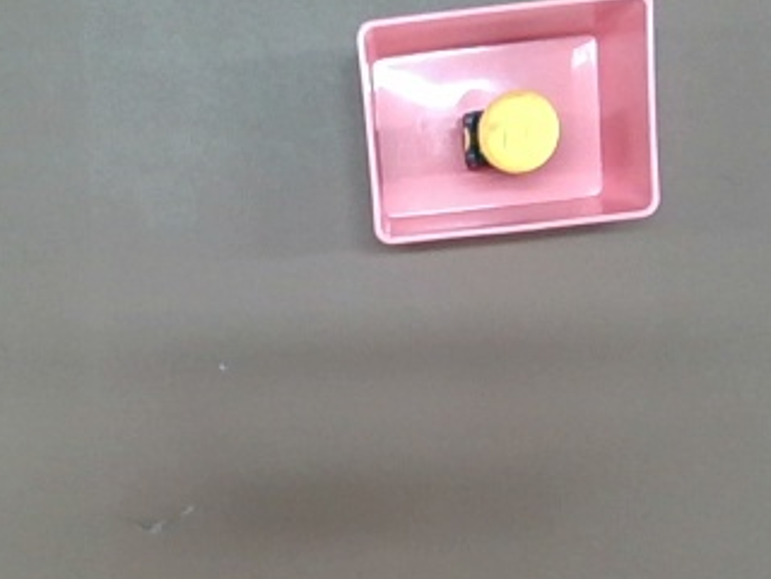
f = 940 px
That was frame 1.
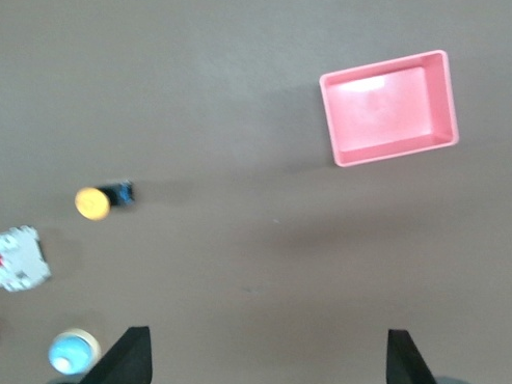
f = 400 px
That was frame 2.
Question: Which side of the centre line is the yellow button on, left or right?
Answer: Left.

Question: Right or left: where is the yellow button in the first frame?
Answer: Right.

